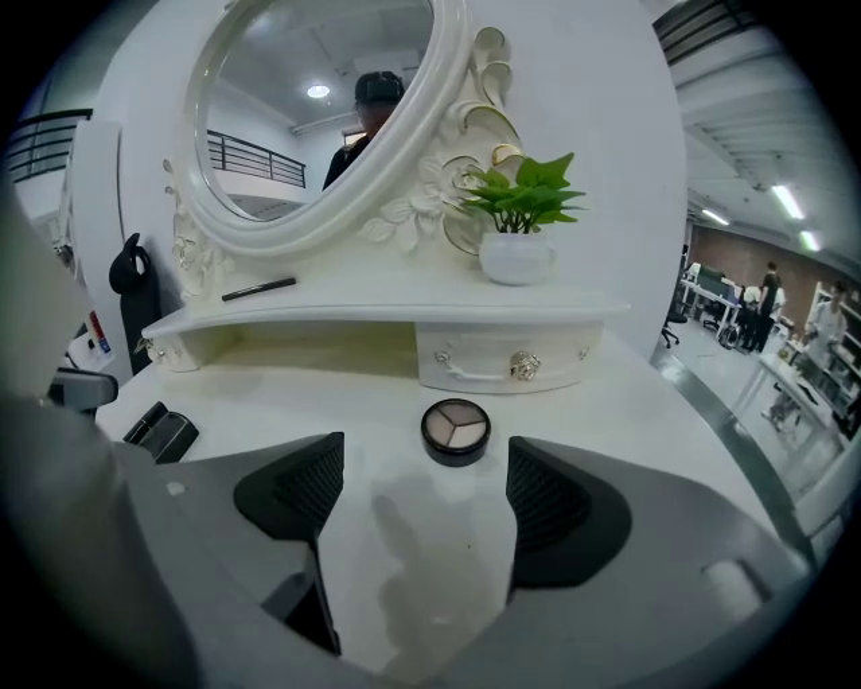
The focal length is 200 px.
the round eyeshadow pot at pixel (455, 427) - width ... 4.6 centimeters
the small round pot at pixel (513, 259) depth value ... 15.2 centimeters
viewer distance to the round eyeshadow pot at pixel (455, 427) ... 13.4 centimeters
